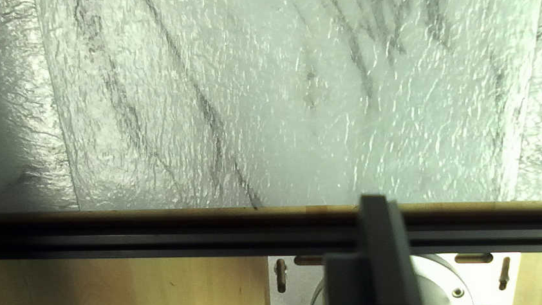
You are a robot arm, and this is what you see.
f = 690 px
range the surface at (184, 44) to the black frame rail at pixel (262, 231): 13.7 cm
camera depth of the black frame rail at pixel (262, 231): 49.6 cm
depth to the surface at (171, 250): 49.8 cm
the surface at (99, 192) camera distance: 49.8 cm
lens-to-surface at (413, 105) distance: 46.2 cm
